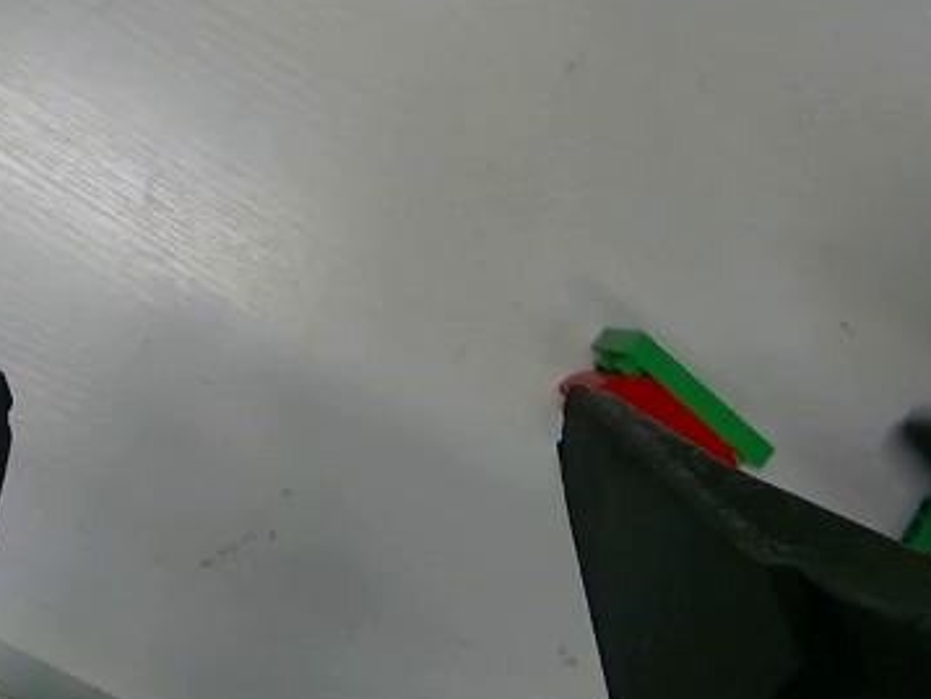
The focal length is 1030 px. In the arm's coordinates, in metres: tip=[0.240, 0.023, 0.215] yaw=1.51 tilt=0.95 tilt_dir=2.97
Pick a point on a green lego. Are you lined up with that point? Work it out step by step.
Green lego: pixel (628, 352)
Spot straight below the gripper: (211, 373)
Offset right in the image ≈ 0.137 m
Offset up in the image ≈ 0.008 m
Image right, in the arm's axes = (cos(yaw), sin(yaw)) = (cos(1.51), sin(1.51)) = (0.061, 0.998)
Image up, in the arm's axes = (-sin(yaw), cos(yaw)) = (-0.998, 0.061)
Move = offset right × image right + offset up × image up = 0.137 × (0.061, 0.998) + 0.008 × (-0.998, 0.061) = (0.000, 0.137) m
Goal = tip + move = (0.240, 0.023) + (0.000, 0.137) = (0.240, 0.160) m
Distance to move = √(0.000² + 0.137²) = 0.137 m
Lined up (within 0.02 m)? 0.137 ≥ 0.02, so no
